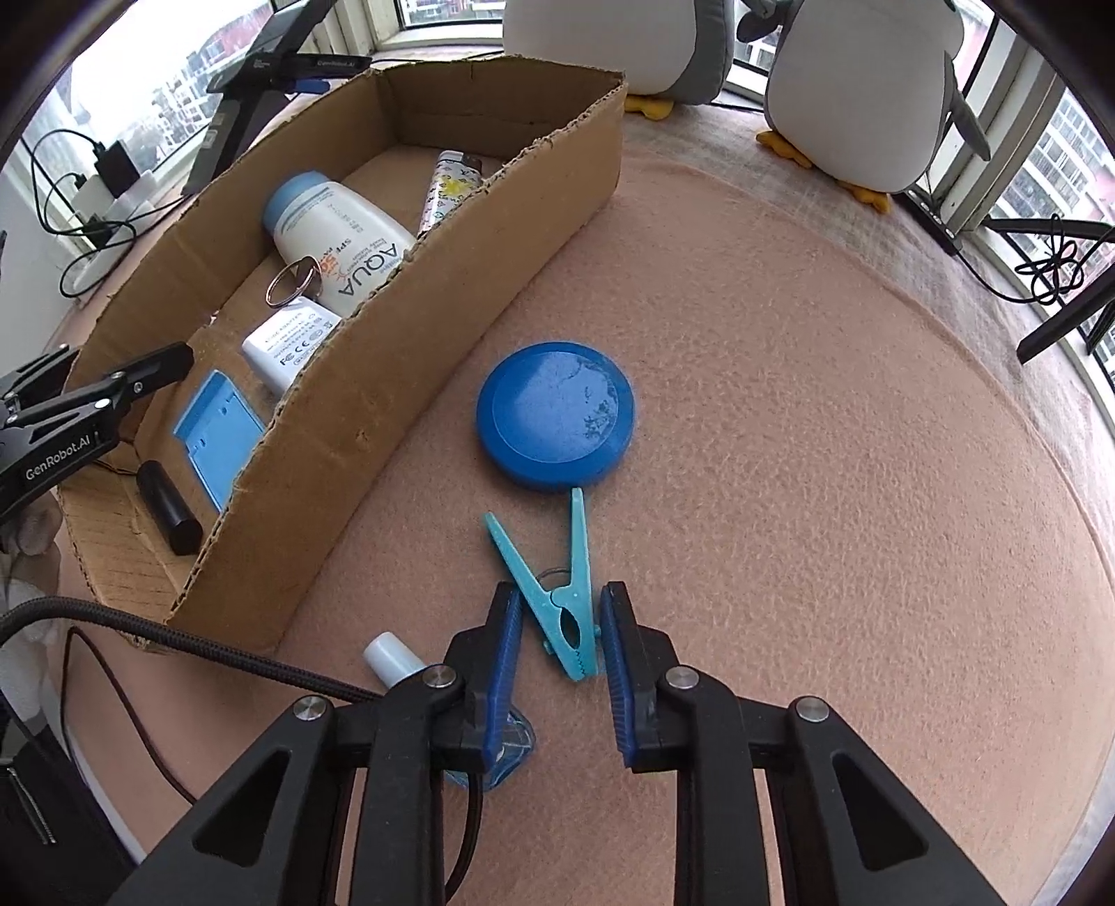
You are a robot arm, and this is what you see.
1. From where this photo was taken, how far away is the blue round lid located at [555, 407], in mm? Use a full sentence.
The blue round lid located at [555, 407] appears at a camera distance of 130 mm.
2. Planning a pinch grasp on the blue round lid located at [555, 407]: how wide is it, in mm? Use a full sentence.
The span of the blue round lid located at [555, 407] from edge to edge is 48 mm.
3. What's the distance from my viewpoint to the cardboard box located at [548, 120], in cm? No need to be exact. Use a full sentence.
The distance between the lens and the cardboard box located at [548, 120] is 15 cm.
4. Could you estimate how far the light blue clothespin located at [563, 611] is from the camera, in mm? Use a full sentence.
The distance between the lens and the light blue clothespin located at [563, 611] is 121 mm.
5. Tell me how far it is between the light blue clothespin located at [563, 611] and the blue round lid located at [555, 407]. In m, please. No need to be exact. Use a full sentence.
The straight-line distance between the light blue clothespin located at [563, 611] and the blue round lid located at [555, 407] is 0.06 m.
